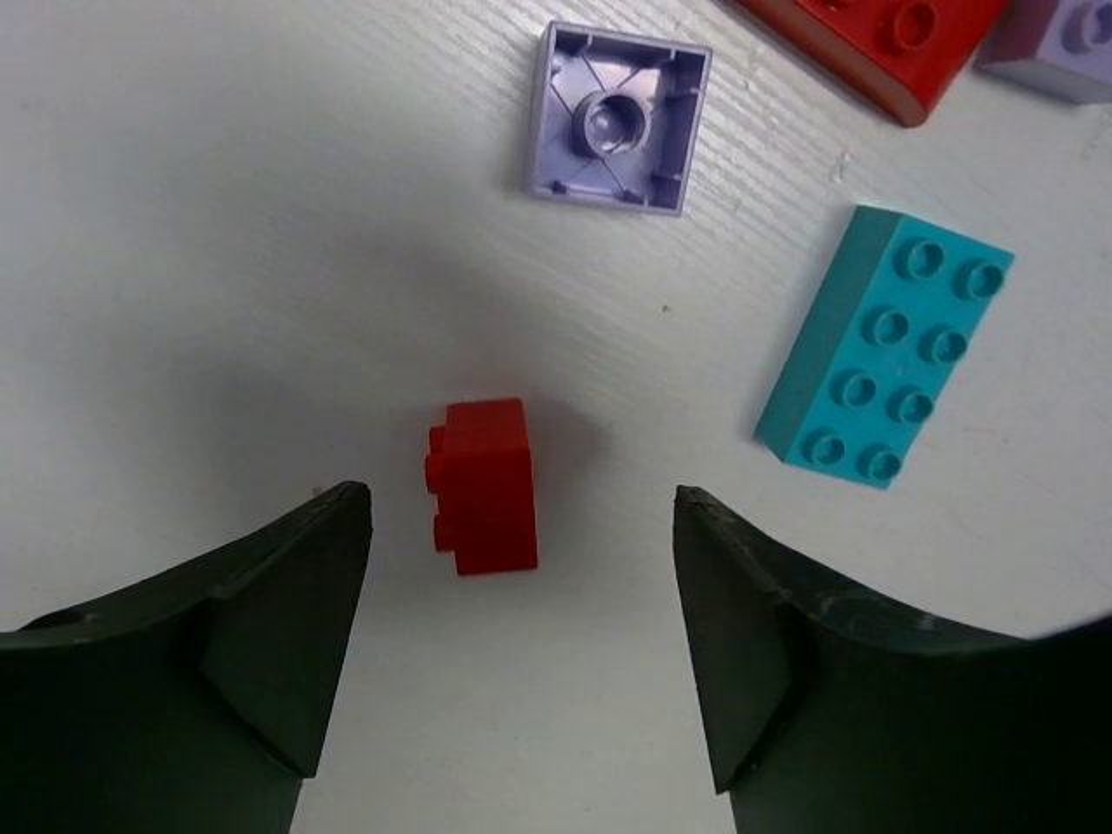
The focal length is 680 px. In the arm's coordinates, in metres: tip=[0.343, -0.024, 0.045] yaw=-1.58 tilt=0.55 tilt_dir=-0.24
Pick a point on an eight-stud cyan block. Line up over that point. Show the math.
Eight-stud cyan block: pixel (886, 369)
Where the gripper would land: (517, 494)
Offset right in the image ≈ 0.091 m
Offset up in the image ≈ 0.024 m
Image right, in the arm's axes = (cos(yaw), sin(yaw)) = (cos(-1.58), sin(-1.58)) = (-0.009, -1.000)
Image up, in the arm's axes = (-sin(yaw), cos(yaw)) = (1.000, -0.009)
Move = offset right × image right + offset up × image up = 0.091 × (-0.009, -1.000) + 0.024 × (1.000, -0.009) = (0.023, -0.091) m
Target = tip + move = (0.343, -0.024) + (0.023, -0.091) = (0.366, -0.115) m
Distance to move = √(0.023² + (-0.091)²) = 0.094 m
Lined up before moving (within 0.02 m)? 0.094 ≥ 0.02, so no
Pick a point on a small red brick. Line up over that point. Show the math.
Small red brick: pixel (482, 483)
Where the gripper would land: (517, 494)
Offset right in the image ≈ -0.007 m
Offset up in the image ≈ 0.003 m
Image right, in the arm's axes = (cos(yaw), sin(yaw)) = (cos(-1.58), sin(-1.58)) = (-0.009, -1.000)
Image up, in the arm's axes = (-sin(yaw), cos(yaw)) = (1.000, -0.009)
Move = offset right × image right + offset up × image up = -0.007 × (-0.009, -1.000) + 0.003 × (1.000, -0.009) = (0.003, 0.007) m
Target = tip + move = (0.343, -0.024) + (0.003, 0.007) = (0.346, -0.017) m
Distance to move = √(0.003² + 0.007²) = 0.008 m
Lined up before moving (within 0.02 m)? 0.008 < 0.02, so yes
